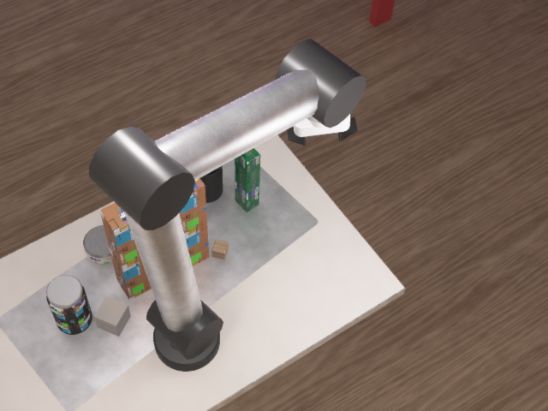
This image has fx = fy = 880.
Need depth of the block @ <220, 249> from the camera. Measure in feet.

6.4 ft.

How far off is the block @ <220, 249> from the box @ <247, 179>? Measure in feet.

0.6 ft.

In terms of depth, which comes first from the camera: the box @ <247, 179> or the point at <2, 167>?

The box @ <247, 179>.

